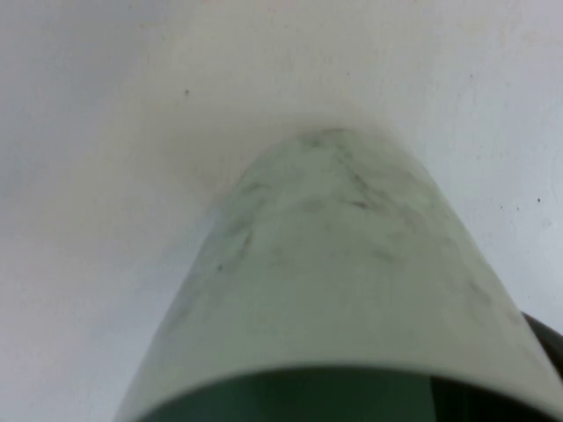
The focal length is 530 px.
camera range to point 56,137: 20 cm
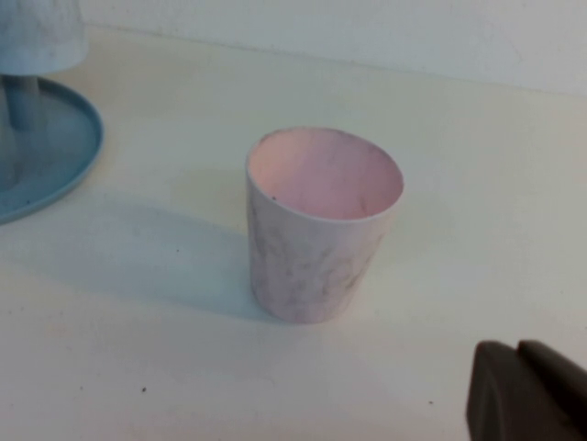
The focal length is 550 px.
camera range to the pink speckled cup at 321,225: 24 cm
